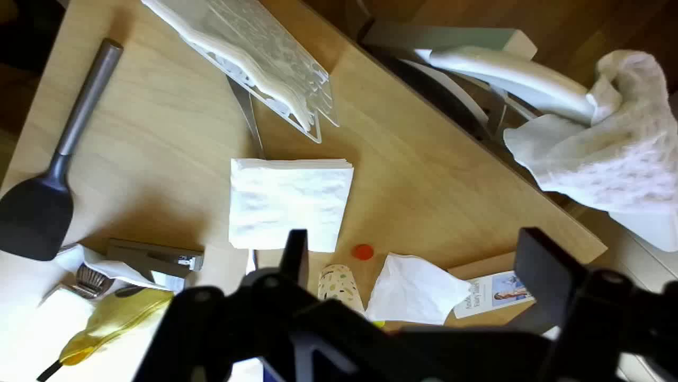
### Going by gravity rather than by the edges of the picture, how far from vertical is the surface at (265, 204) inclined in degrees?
79

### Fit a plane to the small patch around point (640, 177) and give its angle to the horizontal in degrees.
14

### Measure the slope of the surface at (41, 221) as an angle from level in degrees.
22

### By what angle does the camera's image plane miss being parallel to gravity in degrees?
56

